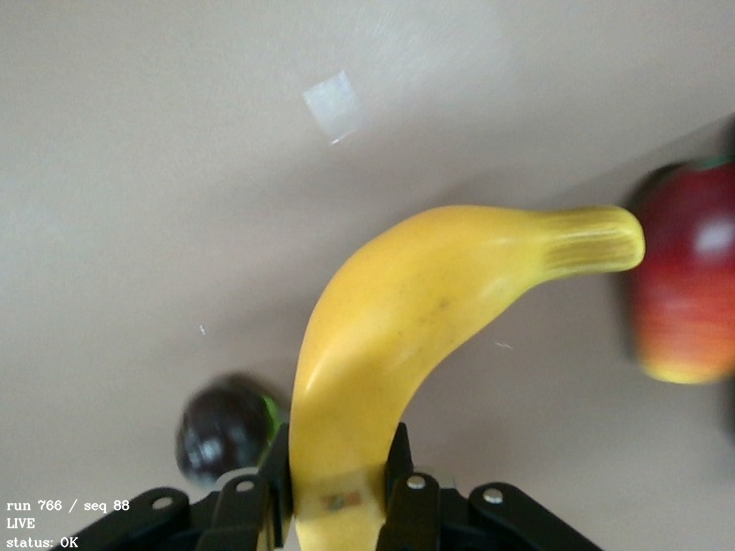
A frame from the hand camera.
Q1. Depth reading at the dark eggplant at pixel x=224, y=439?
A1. roughly 25.9 centimeters

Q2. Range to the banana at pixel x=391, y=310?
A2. roughly 11.4 centimeters

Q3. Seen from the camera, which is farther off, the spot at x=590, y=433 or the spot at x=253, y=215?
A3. the spot at x=590, y=433

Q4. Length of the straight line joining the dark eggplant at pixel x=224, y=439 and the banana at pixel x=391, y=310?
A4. roughly 19.1 centimeters

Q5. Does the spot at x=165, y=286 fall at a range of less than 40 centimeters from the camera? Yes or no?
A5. yes

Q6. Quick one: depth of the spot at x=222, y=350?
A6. roughly 29.4 centimeters

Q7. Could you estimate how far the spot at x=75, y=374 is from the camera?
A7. roughly 30.7 centimeters

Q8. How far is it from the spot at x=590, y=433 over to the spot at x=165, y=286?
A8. roughly 30.1 centimeters

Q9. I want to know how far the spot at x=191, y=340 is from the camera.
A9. roughly 29.2 centimeters

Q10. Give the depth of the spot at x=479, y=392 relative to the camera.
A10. roughly 29.8 centimeters

